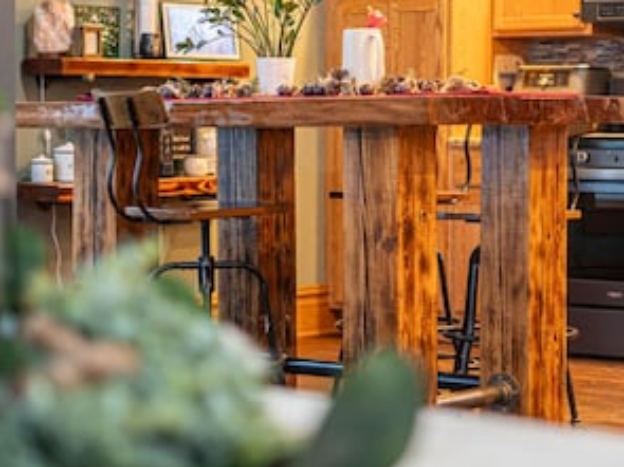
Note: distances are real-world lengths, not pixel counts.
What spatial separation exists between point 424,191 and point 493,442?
3307 millimetres

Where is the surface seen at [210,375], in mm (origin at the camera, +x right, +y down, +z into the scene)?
(-52, 73, 905)

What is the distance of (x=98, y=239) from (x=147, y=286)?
13.3 ft

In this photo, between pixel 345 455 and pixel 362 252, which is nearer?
pixel 345 455

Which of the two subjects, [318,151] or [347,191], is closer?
[347,191]

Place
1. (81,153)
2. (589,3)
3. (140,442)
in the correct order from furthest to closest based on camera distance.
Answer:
(589,3)
(81,153)
(140,442)

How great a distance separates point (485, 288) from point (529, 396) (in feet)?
0.96

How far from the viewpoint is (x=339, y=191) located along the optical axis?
7.70 metres

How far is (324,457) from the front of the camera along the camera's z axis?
0.91 meters

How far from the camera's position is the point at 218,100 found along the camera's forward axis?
4485 mm

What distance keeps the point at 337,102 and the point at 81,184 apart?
1186 mm

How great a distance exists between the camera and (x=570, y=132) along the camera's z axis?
4.55 metres

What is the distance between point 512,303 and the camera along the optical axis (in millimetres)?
4358

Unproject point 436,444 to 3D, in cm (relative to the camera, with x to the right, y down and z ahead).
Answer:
(8, 13, 109)

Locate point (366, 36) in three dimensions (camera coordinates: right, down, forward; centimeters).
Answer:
(15, -53, 464)

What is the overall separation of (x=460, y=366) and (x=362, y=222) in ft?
3.10

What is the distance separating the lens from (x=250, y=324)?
5.09 meters

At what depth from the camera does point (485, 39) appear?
7.83 meters

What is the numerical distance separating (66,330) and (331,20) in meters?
7.20

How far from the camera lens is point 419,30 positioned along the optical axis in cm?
771

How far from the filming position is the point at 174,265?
4.72 metres

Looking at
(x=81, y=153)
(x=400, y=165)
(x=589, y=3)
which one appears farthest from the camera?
(x=589, y=3)
